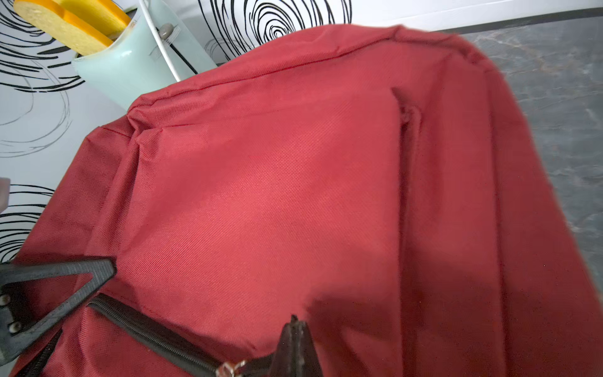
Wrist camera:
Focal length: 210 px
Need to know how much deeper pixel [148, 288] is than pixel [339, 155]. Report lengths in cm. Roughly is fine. About 5 centimeters.
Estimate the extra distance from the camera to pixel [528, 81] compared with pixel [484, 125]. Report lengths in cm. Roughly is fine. About 15 centimeters.
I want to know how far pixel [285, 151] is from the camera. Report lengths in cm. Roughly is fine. About 12 centimeters.
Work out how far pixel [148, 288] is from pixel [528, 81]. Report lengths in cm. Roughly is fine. About 41 centimeters.
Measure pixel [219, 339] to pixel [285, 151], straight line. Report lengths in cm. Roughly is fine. About 11 centimeters.
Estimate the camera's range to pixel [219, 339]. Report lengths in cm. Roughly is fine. About 12 centimeters.
